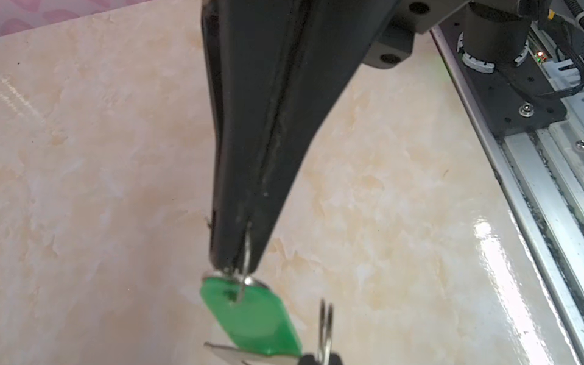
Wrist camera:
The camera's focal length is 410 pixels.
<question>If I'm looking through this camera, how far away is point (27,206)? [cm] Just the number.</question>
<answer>46.3</answer>
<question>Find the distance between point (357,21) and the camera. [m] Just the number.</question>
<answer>0.087</answer>
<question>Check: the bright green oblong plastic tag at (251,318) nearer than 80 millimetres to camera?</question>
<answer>no</answer>
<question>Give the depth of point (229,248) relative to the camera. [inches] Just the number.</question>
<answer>3.8</answer>
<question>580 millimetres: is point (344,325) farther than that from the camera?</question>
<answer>no</answer>
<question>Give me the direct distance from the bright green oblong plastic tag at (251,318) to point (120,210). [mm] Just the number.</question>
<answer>362</answer>
